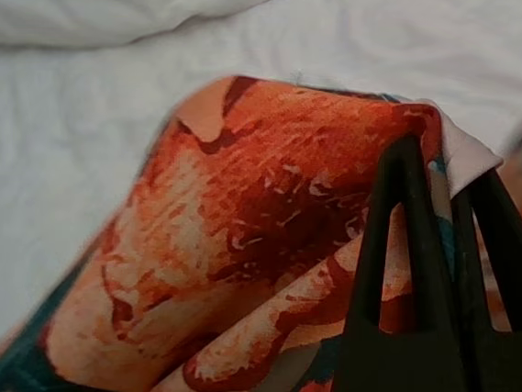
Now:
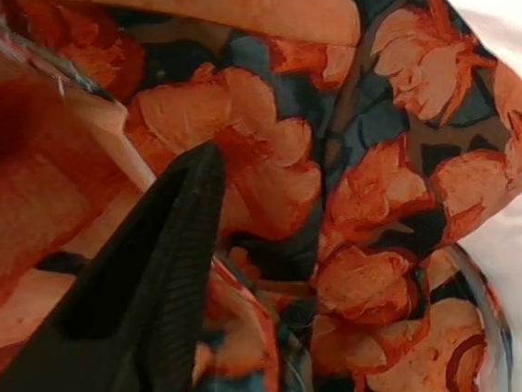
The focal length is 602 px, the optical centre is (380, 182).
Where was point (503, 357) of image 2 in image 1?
out of view
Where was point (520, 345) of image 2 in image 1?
out of view
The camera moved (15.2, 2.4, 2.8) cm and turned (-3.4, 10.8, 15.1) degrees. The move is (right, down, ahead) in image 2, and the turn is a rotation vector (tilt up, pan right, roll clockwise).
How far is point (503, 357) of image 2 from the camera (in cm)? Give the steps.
Match in image 1: out of view, so can't triangulate
Estimated depth ≈ 36.8 cm
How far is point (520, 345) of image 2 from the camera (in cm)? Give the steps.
Match in image 1: out of view, so can't triangulate
Estimated depth ≈ 37.3 cm
